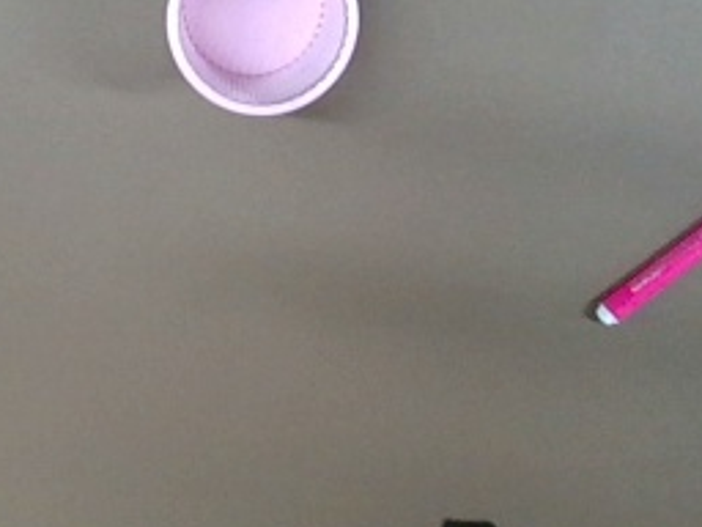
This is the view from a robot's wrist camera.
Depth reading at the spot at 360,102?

61.3 centimetres

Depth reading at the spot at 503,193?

64.2 centimetres

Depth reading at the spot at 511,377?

67.9 centimetres

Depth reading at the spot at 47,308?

62.4 centimetres

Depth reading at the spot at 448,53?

61.2 centimetres

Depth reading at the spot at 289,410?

66.5 centimetres

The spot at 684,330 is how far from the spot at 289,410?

24.4 centimetres

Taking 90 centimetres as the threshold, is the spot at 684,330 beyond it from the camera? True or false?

false

